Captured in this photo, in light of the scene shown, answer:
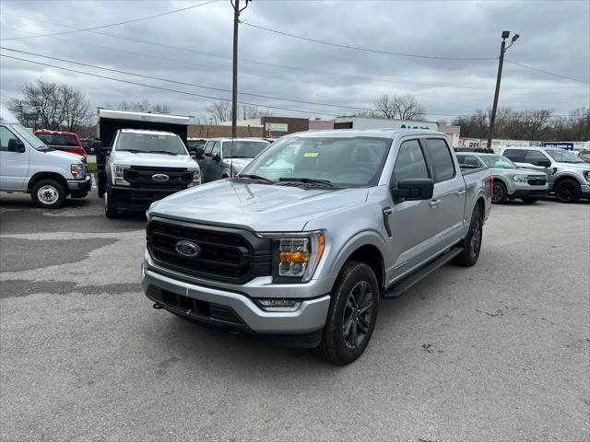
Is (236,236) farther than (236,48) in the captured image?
No

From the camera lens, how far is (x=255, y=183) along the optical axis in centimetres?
412

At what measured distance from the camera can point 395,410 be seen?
9.18 ft

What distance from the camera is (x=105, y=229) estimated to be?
8.31 meters

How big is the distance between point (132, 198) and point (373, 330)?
633cm

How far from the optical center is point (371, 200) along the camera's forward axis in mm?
3516

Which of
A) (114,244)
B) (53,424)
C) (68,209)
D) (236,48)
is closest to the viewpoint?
(53,424)

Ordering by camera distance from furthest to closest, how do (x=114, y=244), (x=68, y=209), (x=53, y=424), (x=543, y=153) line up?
(x=543, y=153)
(x=68, y=209)
(x=114, y=244)
(x=53, y=424)

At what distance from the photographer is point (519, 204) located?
49.0 feet

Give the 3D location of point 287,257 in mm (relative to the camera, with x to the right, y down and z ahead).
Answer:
(-53, 244, 2850)

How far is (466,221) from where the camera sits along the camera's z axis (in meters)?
5.77

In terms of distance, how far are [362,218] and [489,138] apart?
27399 millimetres

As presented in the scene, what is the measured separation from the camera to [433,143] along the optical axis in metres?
5.11

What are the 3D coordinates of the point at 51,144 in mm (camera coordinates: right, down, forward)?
(-10243, -3234, 17859)

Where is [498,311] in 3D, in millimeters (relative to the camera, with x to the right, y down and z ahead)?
(2198, 982, 4598)

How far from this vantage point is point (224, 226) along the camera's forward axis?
9.55 ft

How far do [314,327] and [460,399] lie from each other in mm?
1132

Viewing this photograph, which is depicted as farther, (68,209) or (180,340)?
(68,209)

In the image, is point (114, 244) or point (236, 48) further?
point (236, 48)

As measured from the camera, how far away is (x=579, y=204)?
15180mm

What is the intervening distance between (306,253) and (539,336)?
2643mm

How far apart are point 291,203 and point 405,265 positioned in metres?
1.49

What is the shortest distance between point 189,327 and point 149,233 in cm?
102
